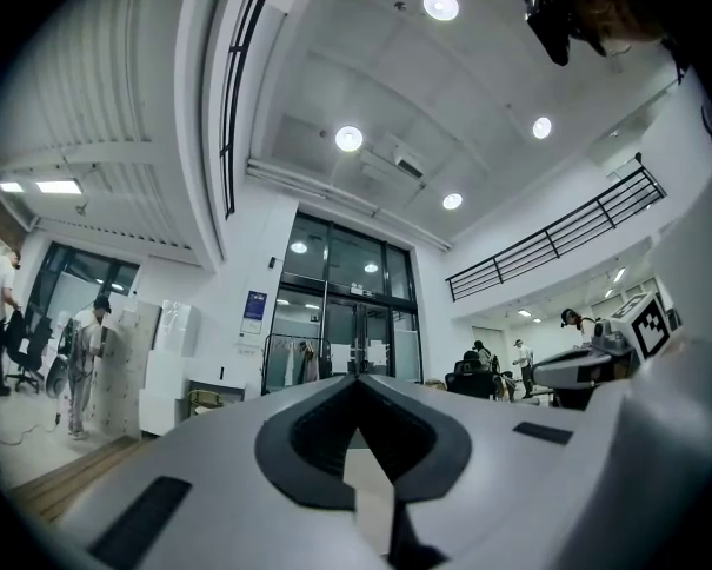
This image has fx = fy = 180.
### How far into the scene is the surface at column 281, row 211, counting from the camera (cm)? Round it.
Approximately 295 cm.

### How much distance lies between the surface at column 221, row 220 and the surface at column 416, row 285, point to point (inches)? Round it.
Approximately 155 in.

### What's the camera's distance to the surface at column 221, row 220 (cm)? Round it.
Approximately 173 cm.

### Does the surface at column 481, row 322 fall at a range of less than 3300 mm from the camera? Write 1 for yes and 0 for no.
0

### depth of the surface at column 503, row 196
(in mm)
Approximately 3203 mm.

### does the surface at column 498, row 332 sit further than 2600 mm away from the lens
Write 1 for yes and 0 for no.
1

